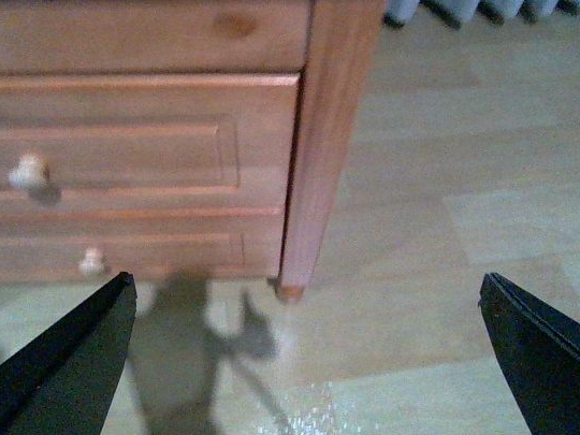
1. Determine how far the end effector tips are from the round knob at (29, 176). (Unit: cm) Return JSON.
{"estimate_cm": 26.4}
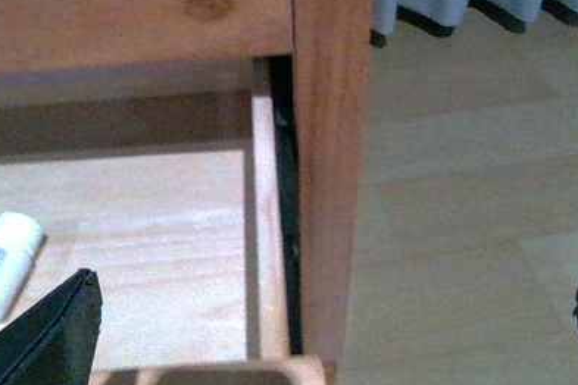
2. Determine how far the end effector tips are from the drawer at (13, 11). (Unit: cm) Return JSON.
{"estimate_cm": 23.4}
